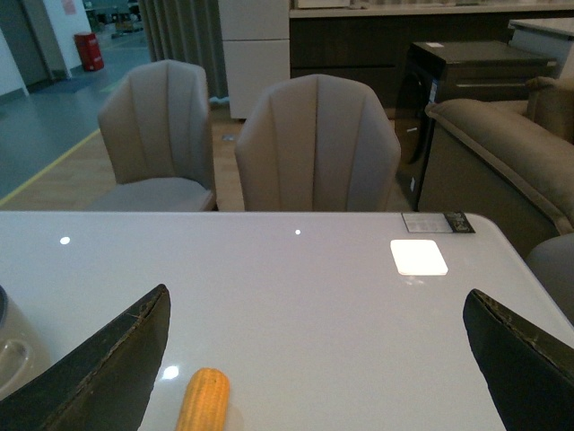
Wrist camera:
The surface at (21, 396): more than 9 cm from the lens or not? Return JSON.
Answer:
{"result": false}
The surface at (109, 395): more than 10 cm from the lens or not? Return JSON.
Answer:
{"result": false}
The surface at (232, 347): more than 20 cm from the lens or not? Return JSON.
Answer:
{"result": true}
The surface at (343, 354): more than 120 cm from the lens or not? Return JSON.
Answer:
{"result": false}
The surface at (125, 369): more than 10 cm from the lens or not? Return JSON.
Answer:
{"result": false}
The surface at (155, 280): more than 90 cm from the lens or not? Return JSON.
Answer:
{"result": false}
